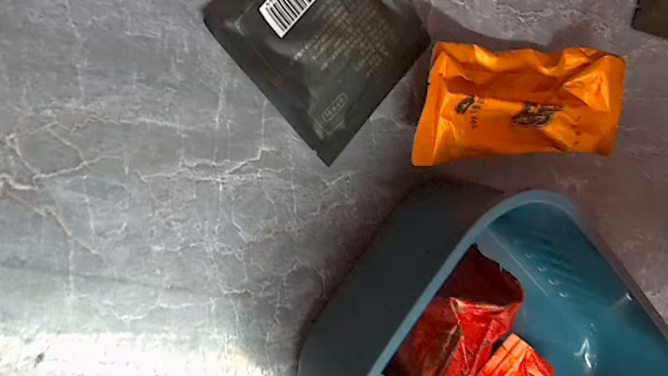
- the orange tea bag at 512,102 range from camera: 287 millimeters.
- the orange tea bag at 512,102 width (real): 55 millimeters.
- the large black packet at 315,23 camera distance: 263 millimeters.
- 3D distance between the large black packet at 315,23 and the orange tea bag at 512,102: 105 millimeters.
